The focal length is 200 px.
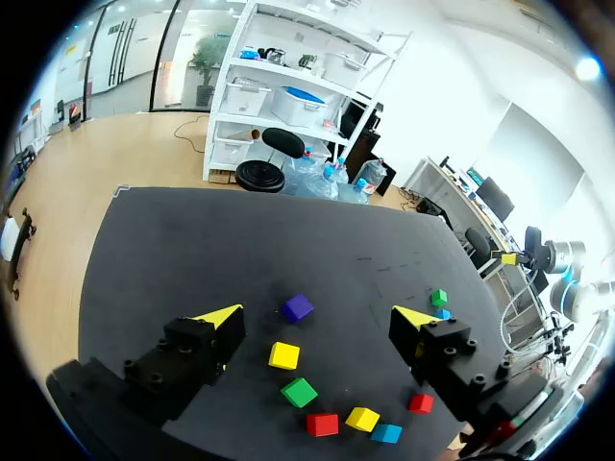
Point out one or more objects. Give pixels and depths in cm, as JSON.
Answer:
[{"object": "purple cube", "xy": [298, 309], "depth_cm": 26.4}]

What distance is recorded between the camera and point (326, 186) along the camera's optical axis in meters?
1.30

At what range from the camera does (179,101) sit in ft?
7.14

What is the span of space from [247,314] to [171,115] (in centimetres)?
323.4

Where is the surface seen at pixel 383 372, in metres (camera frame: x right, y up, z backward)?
(0.111, -0.228, -0.265)

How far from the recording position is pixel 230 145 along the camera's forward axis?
4.260 feet

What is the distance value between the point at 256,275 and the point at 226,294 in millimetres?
59

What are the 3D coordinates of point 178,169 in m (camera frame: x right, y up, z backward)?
(-1.201, 0.568, -1.390)

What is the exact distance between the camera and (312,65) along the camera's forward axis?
43.17 inches

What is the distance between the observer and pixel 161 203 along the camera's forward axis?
306 millimetres

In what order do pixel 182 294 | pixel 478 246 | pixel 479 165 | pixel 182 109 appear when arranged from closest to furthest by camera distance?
pixel 182 294
pixel 478 246
pixel 182 109
pixel 479 165

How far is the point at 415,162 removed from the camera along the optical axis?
2586mm

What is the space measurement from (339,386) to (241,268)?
0.772ft

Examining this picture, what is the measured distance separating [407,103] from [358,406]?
2726 millimetres

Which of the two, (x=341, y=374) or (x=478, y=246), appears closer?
(x=341, y=374)

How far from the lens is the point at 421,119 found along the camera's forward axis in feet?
6.83

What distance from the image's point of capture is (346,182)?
151.1cm

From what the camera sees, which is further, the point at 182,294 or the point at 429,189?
the point at 429,189
